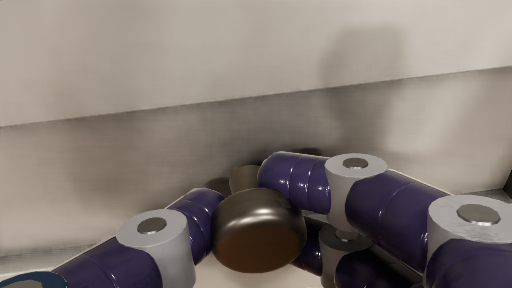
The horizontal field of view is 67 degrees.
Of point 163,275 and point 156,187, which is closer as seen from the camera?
point 163,275

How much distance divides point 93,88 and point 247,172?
0.168 ft

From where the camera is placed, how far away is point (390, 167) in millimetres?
146

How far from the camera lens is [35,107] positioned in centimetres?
10.3

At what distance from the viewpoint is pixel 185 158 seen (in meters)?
0.132

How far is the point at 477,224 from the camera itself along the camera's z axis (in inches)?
2.78

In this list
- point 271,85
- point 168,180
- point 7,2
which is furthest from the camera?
point 168,180

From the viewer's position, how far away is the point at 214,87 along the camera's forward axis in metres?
0.106

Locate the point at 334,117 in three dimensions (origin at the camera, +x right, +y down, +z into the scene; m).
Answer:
(0.026, -0.009, 0.128)

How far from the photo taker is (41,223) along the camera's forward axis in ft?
0.469

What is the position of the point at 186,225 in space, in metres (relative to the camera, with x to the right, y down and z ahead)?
(-0.018, 0.021, 0.101)

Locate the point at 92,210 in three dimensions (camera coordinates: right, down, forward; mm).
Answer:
(-60, 24, 142)

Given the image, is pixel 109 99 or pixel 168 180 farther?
pixel 168 180

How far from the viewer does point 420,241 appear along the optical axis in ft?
0.254

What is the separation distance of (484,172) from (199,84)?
0.397ft

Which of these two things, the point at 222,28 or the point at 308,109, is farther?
the point at 308,109

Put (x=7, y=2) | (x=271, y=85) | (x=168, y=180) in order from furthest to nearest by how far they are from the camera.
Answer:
(x=168, y=180), (x=271, y=85), (x=7, y=2)

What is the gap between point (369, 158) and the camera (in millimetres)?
105

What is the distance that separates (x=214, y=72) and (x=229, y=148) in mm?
35

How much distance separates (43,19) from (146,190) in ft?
0.223

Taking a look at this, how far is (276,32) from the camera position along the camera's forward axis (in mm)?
98

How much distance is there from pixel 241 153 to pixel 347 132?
0.122 feet

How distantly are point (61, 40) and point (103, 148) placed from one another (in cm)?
4.2
